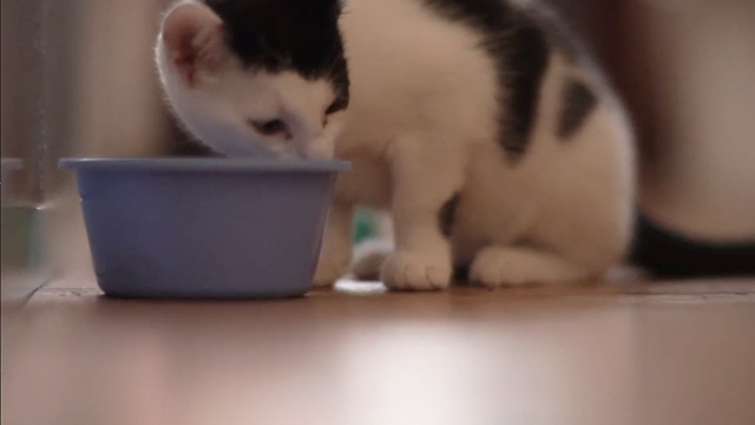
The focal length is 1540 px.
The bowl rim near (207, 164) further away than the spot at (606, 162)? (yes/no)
no
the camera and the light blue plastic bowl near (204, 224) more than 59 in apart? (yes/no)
no
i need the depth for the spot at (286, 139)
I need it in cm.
Roughly 73.4 cm from the viewpoint.
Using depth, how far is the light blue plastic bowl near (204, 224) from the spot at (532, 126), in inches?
Somewhere around 9.1 in.
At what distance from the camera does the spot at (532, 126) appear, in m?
Its depth is about 0.841 m.
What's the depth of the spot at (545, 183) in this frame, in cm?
It's roughly 85.0 cm from the lens.
